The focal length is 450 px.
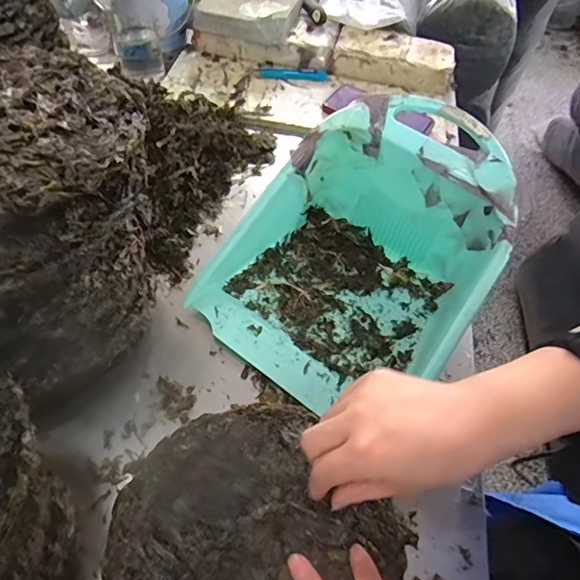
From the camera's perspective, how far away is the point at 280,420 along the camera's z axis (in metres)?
0.354

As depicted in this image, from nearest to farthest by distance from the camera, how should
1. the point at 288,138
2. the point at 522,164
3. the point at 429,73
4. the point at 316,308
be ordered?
the point at 316,308, the point at 288,138, the point at 429,73, the point at 522,164

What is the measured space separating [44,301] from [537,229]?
186.6 cm

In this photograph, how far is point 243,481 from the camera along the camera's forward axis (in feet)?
1.091

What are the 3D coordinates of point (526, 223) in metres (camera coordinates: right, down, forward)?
(0.930, -0.262, 1.758)

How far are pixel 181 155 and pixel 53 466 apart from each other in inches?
15.31

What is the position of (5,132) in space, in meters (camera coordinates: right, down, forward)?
(-0.176, -0.098, 0.274)

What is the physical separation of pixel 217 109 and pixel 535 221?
5.079 ft

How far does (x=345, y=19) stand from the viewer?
78.9cm

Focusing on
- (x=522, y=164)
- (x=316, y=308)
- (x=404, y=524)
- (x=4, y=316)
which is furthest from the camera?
(x=522, y=164)

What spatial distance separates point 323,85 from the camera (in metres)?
0.772

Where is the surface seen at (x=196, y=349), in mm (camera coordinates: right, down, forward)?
(-98, 63, 466)

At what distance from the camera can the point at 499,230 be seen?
0.430 meters

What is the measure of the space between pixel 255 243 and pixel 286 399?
18.5cm

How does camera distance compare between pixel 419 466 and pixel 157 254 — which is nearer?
pixel 419 466

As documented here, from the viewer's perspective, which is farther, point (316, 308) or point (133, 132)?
point (316, 308)

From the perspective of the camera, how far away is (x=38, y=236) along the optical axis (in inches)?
10.90

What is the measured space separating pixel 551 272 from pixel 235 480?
1.206 meters

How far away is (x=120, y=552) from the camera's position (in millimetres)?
293

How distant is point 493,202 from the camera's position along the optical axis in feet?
1.422

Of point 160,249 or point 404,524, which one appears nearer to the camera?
point 404,524

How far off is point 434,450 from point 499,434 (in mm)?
46

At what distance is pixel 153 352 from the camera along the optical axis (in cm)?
46.0
